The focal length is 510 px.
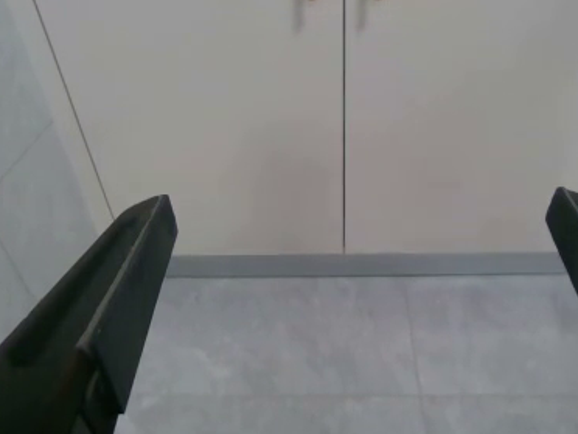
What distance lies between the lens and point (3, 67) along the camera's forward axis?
0.68 m

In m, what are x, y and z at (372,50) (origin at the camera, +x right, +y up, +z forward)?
(0.115, 0.227, 0.697)

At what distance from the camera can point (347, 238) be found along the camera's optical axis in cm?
92.1

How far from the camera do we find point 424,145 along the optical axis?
0.79 metres

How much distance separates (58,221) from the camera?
80.1cm

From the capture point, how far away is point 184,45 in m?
0.71

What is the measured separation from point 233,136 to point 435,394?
53.1cm

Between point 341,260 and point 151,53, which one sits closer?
point 151,53

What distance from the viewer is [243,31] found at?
2.280 feet

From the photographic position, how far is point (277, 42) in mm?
701

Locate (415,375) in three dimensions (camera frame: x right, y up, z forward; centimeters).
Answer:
(21.8, -27.2, 85.1)

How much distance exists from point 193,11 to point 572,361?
0.82 metres

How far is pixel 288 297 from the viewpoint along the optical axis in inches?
40.18

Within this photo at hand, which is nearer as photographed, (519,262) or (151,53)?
(151,53)

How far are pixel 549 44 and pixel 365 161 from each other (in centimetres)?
30.7

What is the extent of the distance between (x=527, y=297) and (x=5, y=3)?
981 millimetres

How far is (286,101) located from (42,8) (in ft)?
1.12

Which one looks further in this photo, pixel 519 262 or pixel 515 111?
pixel 519 262

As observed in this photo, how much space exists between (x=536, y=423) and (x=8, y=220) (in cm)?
82.6

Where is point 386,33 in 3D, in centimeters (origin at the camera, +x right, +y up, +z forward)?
(13.1, 24.5, 68.0)

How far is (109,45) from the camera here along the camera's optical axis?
719mm
